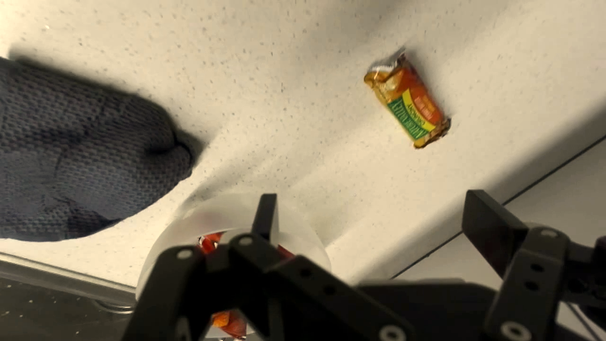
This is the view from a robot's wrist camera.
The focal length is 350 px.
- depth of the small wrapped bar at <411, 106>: 13 inches.
